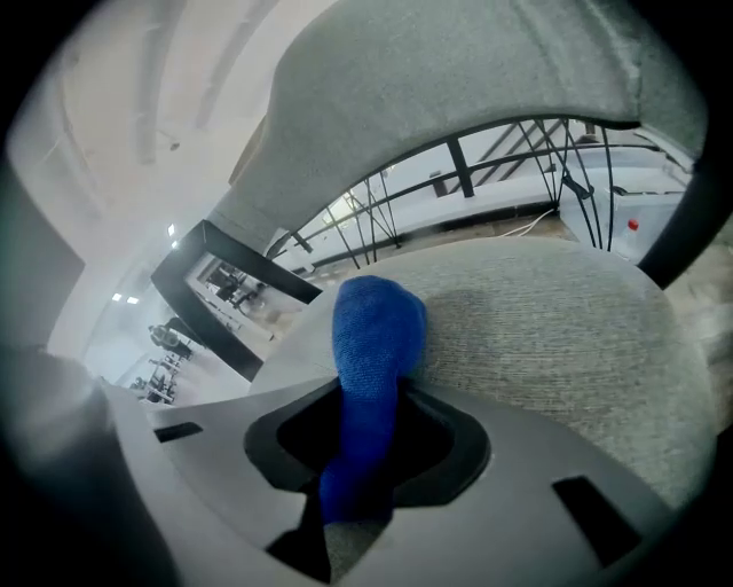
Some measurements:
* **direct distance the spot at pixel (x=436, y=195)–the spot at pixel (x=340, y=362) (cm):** 246.0
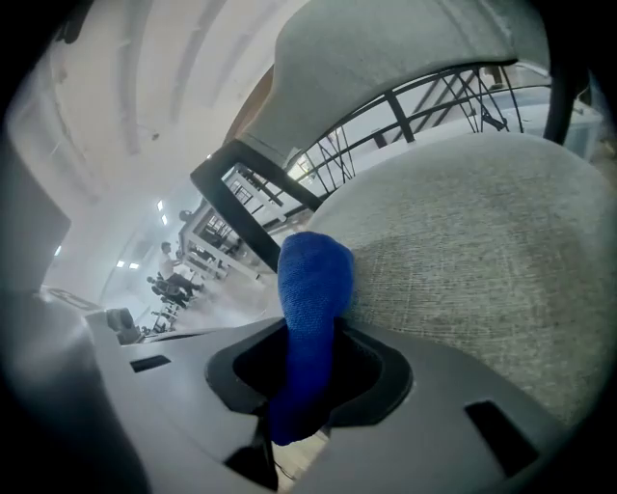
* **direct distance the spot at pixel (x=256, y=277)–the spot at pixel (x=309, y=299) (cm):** 135.3
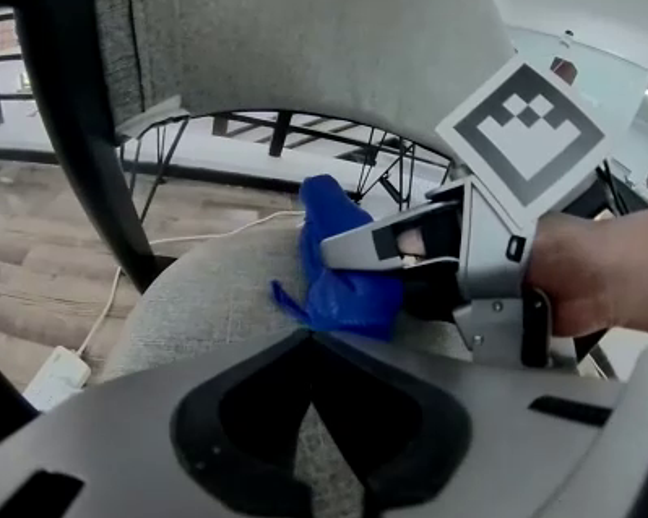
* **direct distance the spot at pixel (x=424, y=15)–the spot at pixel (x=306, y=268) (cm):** 30.3
